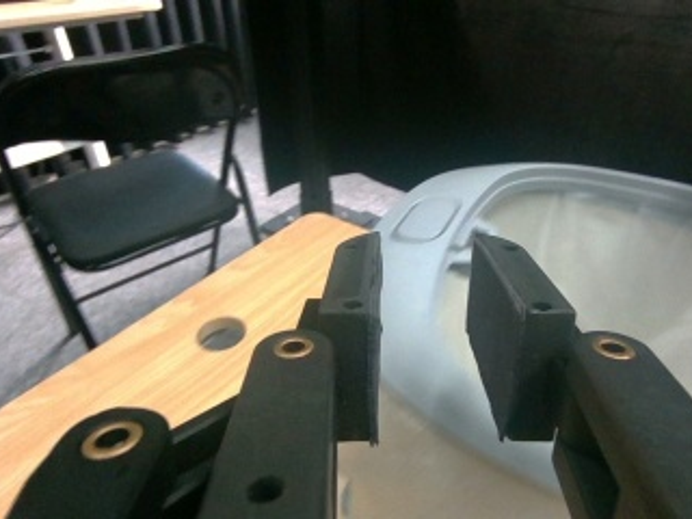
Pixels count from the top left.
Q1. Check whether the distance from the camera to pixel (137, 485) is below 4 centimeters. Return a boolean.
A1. False

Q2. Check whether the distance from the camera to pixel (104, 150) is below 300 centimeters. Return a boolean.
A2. True

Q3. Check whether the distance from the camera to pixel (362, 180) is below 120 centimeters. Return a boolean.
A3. False

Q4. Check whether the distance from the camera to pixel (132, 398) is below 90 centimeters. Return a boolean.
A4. True

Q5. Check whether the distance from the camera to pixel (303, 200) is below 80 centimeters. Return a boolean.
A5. False

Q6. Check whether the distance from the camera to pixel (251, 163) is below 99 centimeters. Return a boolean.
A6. False

